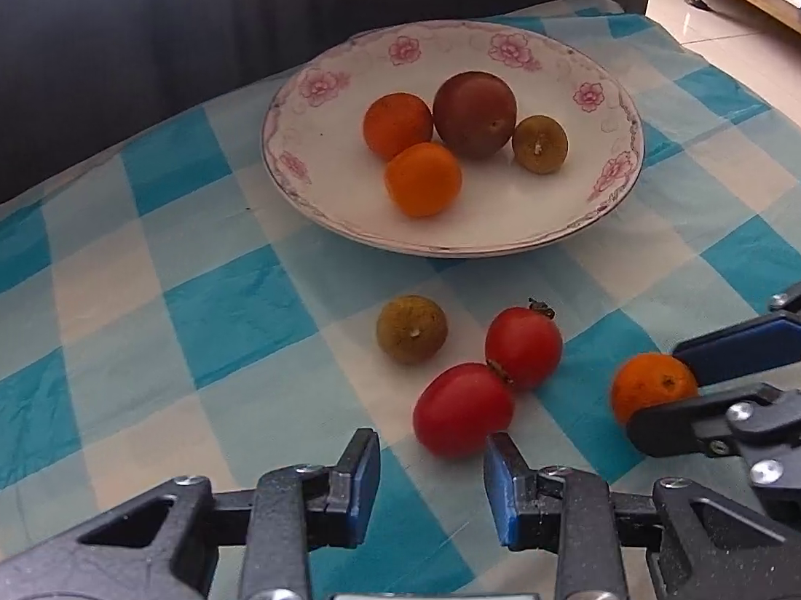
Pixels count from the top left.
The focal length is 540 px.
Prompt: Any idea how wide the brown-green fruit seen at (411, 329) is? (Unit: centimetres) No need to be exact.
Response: Approx. 3 cm

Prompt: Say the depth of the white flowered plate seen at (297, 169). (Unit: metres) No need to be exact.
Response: Approx. 0.24 m

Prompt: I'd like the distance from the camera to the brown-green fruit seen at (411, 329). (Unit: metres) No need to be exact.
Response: Approx. 0.19 m

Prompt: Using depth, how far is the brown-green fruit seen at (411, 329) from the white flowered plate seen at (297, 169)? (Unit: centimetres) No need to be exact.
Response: Approx. 10 cm

